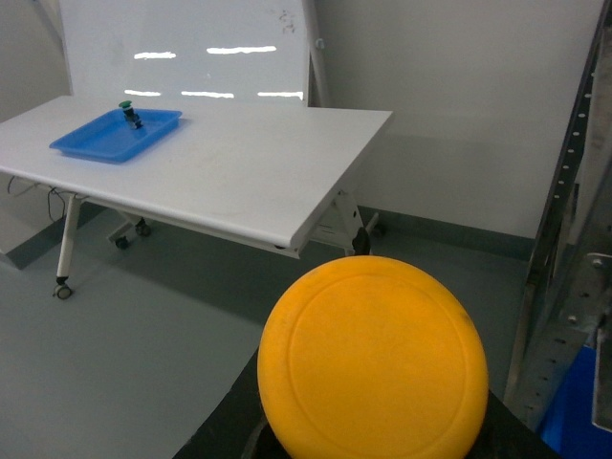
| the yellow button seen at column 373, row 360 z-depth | 6.5 cm. |
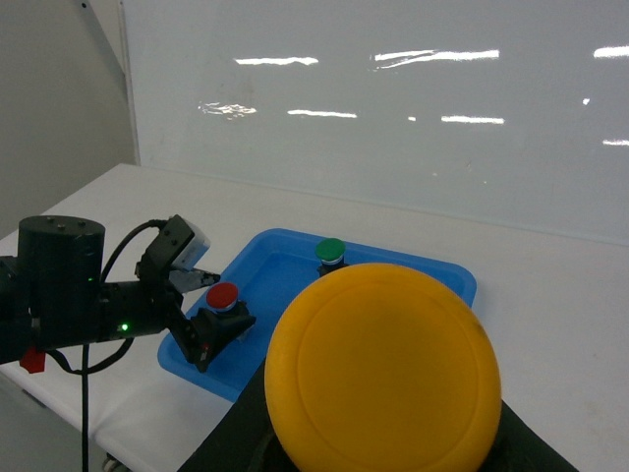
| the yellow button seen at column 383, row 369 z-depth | 6.4 cm. |
